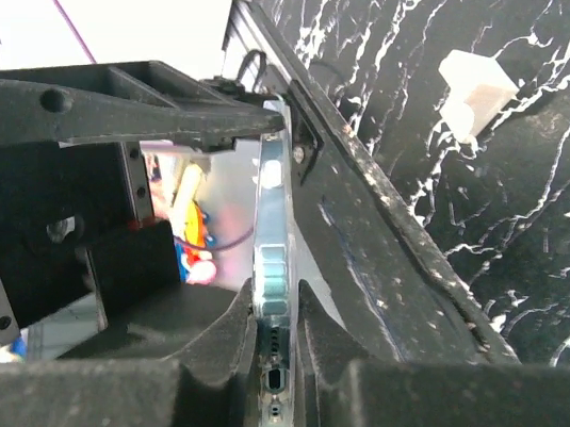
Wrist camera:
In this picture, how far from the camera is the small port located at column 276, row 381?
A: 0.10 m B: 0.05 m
A
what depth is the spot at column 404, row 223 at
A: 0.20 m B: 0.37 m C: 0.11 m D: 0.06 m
B
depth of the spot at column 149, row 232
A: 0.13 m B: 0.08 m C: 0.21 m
C
